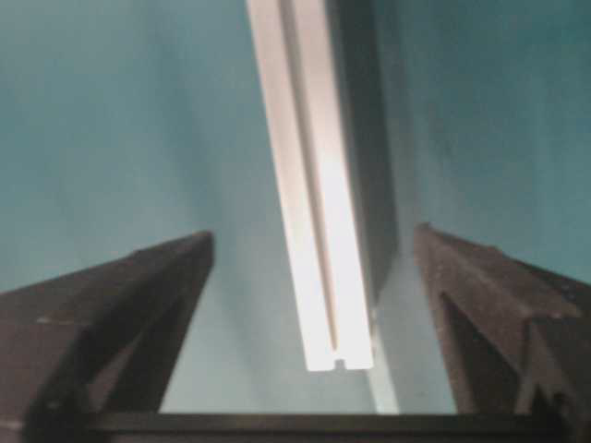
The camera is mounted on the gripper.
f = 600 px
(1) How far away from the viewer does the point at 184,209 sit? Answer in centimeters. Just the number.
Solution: 31.0
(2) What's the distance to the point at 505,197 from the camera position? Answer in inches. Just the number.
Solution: 11.4
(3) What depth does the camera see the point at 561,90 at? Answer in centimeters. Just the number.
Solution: 27.3
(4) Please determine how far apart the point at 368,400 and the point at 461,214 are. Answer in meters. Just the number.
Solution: 0.118
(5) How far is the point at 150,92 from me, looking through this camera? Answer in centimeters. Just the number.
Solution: 29.2
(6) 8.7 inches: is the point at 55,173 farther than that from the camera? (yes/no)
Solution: Yes.
